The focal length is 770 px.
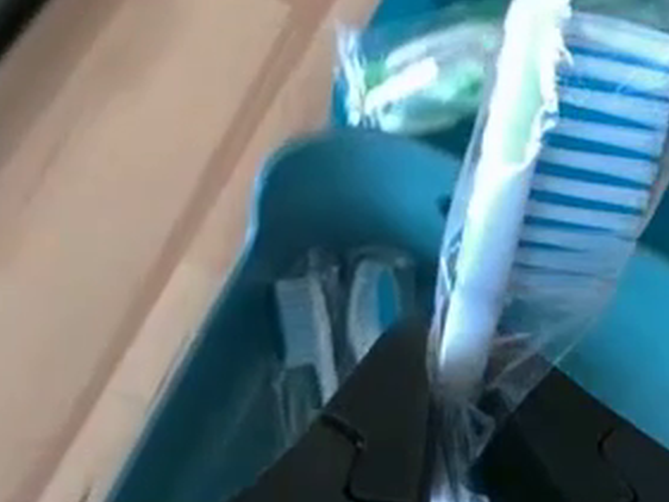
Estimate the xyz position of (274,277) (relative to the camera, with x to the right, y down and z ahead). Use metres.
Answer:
(-0.019, 0.008, 0.252)

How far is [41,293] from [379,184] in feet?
0.41

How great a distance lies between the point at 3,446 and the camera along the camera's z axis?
9.72 inches

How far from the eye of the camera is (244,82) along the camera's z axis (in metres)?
0.30

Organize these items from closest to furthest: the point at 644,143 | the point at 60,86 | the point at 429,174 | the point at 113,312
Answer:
1. the point at 644,143
2. the point at 429,174
3. the point at 113,312
4. the point at 60,86

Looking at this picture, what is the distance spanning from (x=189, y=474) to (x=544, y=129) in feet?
0.64

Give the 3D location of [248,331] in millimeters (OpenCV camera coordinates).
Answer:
(-27, 26, 250)

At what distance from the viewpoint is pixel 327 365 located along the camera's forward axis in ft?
0.84

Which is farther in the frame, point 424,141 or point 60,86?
point 60,86

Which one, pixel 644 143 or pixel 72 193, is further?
pixel 72 193

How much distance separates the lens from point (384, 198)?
0.23 metres

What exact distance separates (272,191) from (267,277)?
4.0 centimetres

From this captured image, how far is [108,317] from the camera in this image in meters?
0.27

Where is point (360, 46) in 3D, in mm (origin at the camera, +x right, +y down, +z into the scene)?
(8, -60, 223)

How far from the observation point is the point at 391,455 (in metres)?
0.07

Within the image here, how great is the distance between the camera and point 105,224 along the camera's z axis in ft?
0.90

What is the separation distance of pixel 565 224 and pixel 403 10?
191 millimetres

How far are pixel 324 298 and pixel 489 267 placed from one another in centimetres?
18.0

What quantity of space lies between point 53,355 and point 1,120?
9.0cm

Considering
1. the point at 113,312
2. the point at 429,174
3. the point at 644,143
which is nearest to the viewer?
the point at 644,143

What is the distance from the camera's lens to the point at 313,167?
0.705 feet

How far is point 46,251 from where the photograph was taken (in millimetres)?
270

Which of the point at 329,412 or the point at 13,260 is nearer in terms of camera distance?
the point at 329,412
